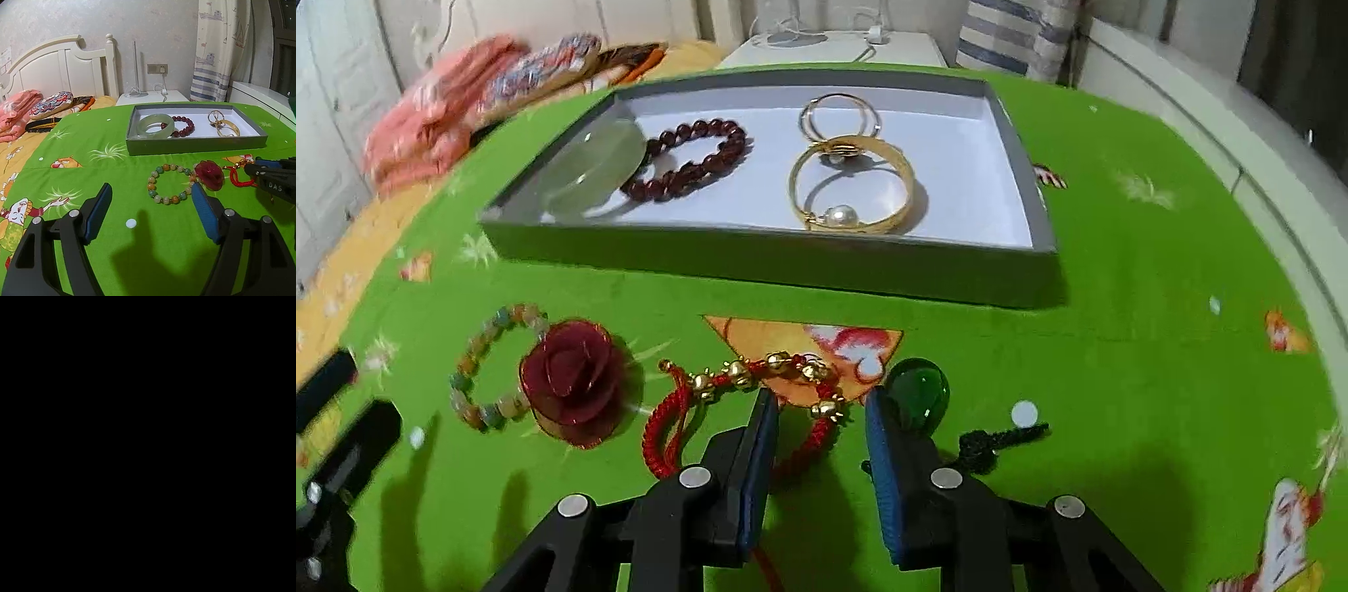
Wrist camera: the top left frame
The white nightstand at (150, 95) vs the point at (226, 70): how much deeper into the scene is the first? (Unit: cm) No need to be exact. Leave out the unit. 45
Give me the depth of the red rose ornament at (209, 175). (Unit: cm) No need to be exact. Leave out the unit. 17
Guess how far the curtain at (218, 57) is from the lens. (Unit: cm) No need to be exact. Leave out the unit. 71
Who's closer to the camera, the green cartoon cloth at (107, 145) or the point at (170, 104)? green cartoon cloth at (107, 145)
